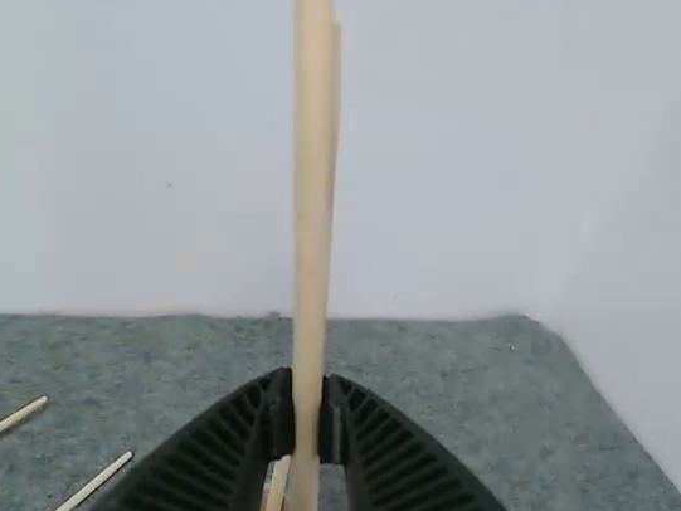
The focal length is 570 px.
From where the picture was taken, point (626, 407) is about 52 centimeters away.
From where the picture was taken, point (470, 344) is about 54 centimeters away.
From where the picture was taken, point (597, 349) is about 56 centimeters away.
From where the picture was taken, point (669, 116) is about 48 centimeters away.
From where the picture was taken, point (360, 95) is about 43 centimeters away.
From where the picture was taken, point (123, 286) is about 48 centimeters away.
